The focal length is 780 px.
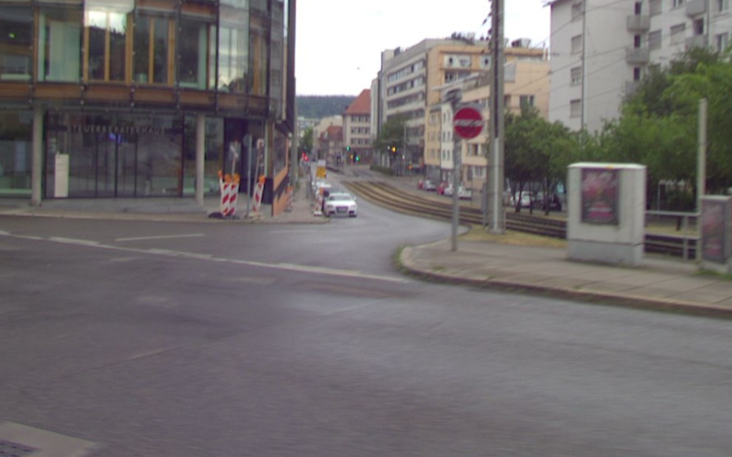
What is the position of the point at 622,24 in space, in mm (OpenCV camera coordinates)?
(21879, -16977, 66501)

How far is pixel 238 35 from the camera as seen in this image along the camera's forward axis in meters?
29.8

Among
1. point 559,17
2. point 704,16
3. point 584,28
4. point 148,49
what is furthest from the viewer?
point 559,17

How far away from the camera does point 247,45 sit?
29934 millimetres

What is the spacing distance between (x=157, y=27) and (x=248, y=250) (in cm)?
1758

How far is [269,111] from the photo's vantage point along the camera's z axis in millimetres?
31303

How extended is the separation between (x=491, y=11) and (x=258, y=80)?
10841mm

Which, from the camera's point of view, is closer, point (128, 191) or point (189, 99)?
point (189, 99)

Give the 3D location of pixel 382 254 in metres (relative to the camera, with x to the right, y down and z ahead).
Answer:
(0.29, 0.44, 14.22)

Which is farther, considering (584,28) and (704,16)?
(584,28)

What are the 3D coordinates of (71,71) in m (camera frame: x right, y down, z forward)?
(-10.35, -5.30, 26.62)

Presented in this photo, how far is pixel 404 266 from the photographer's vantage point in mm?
11433

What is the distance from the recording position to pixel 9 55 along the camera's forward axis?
1673 inches

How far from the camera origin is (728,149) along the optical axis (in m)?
27.7

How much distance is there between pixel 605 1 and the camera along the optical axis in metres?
66.2

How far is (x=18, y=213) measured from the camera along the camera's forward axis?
2492 cm

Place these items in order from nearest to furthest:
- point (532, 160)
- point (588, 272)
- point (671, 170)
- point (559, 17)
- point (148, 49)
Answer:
point (588, 272)
point (148, 49)
point (671, 170)
point (532, 160)
point (559, 17)

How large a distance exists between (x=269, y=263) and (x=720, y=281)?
6278 mm

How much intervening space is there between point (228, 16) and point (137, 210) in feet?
26.2

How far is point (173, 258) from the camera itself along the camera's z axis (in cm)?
1237

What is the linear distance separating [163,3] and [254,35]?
4839mm

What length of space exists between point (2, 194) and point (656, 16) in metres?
53.7
